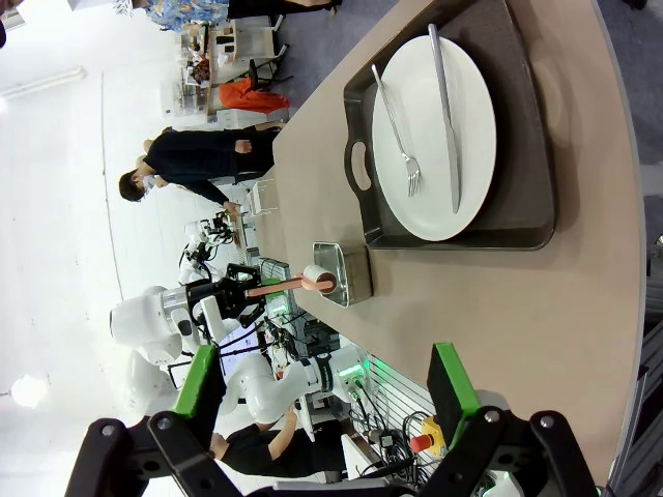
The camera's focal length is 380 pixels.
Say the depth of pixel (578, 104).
259 millimetres
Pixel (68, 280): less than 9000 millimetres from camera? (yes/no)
yes
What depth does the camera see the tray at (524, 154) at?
330 millimetres
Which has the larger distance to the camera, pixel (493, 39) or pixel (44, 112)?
pixel (44, 112)
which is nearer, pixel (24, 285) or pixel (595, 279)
pixel (595, 279)
